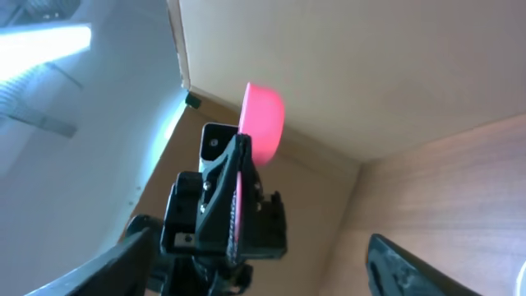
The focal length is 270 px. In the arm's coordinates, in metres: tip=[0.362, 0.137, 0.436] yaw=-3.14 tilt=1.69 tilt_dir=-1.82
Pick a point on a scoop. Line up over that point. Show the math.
Scoop: at (263, 123)
Where the gripper would land: below the image
Gap right in the image ≈ 0.033 m
Gap up in the image ≈ 0.098 m
Image right, in the arm's axes = (cos(yaw), sin(yaw)) = (cos(-3.14), sin(-3.14)) = (-1.000, -0.002)
Image up, in the arm's axes = (-sin(yaw), cos(yaw)) = (0.002, -1.000)
Move = gap right × image right + gap up × image up = 0.033 × (-1.000, -0.002) + 0.098 × (0.002, -1.000) = (-0.033, -0.098) m
Goal = tip + move = (0.362, 0.137) + (-0.033, -0.098) = (0.329, 0.039) m
Distance to move = √((-0.033)² + (-0.098)²) = 0.103 m
Already lined up (within 0.02 m)? 0.103 ≥ 0.02, so no
